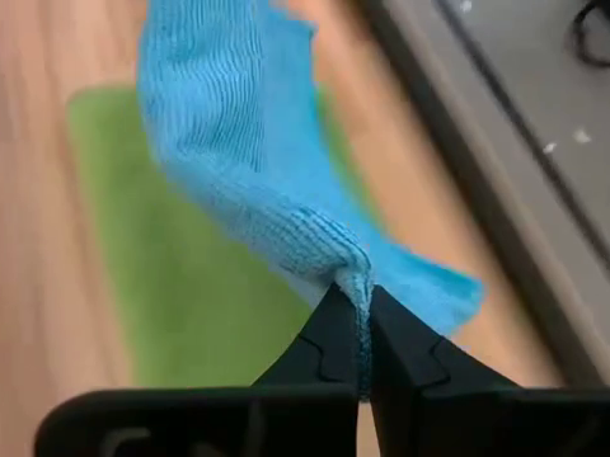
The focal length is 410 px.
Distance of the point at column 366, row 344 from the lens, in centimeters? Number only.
8.6
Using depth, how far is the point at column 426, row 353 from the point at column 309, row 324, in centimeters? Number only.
2.4
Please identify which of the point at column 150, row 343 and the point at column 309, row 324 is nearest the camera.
point at column 309, row 324
